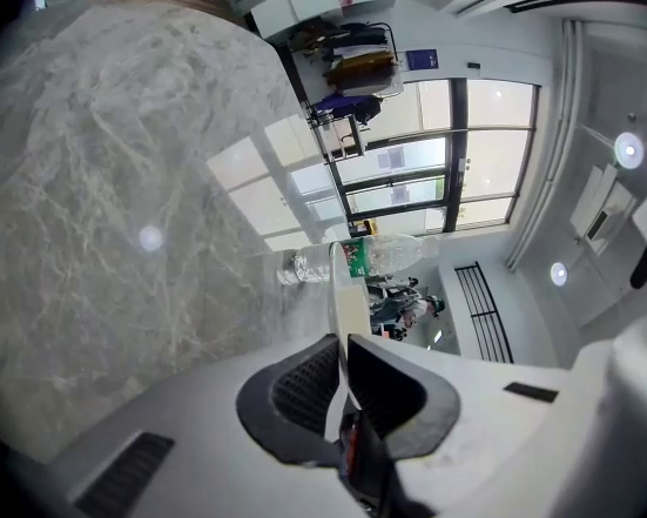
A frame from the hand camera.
depth gap the spot at (x=411, y=222) vs the spot at (x=365, y=174) (feet):
2.2
depth reading for the spot at (x=182, y=276) (feet):
0.4
estimated depth of the spot at (x=486, y=276) (feet):
12.7
farther one between the spot at (x=503, y=269) and the spot at (x=356, y=276):
spot at (x=503, y=269)
